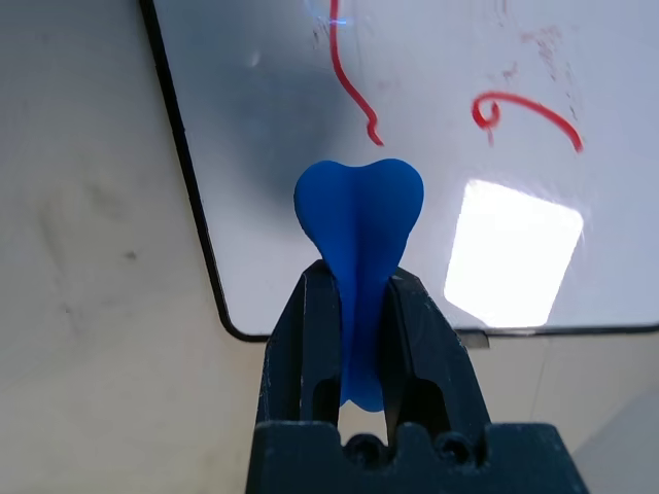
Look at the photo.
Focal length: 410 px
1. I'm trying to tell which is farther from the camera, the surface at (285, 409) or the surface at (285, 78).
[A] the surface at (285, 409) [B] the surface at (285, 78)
B
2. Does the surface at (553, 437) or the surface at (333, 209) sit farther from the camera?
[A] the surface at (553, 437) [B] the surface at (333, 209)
B
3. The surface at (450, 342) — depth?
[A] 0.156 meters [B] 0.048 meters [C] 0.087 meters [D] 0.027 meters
C
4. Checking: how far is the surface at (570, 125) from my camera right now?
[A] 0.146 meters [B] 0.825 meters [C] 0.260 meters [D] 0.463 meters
A
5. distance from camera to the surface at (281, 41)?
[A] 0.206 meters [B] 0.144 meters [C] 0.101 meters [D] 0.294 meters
B
